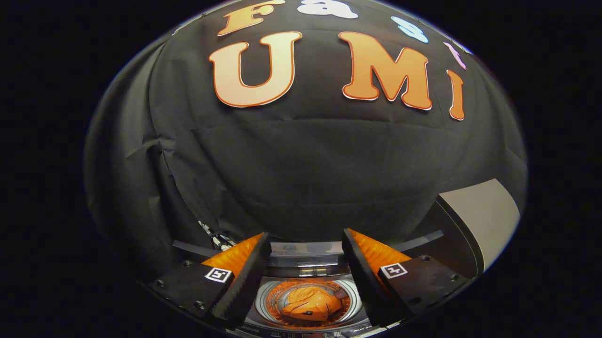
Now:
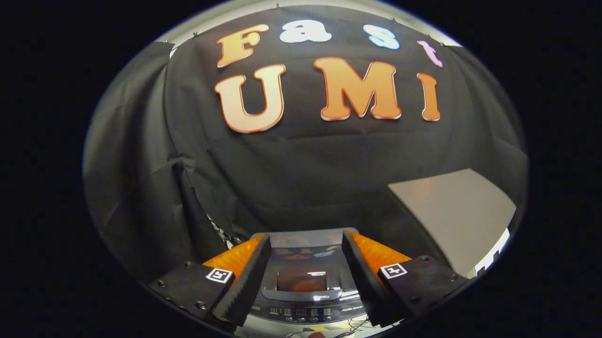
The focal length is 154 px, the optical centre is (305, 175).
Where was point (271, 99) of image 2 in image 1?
[279, 67]
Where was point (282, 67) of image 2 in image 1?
[297, 34]
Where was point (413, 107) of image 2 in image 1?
[441, 102]
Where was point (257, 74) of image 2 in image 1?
[264, 40]
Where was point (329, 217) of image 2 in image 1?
[334, 217]
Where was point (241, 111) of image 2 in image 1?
[238, 80]
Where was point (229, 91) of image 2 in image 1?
[226, 59]
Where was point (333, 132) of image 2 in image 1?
[353, 115]
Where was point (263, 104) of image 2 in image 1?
[267, 73]
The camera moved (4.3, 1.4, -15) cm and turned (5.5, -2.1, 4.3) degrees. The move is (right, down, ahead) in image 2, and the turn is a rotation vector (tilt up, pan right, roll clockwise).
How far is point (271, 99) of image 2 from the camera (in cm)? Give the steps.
In image 1: (279, 67)
Lens distortion: too large to triangulate
Depth ~ 54.3 cm
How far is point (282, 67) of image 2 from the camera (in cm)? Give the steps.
In image 1: (297, 34)
Lens distortion: too large to triangulate
Depth ~ 48.1 cm
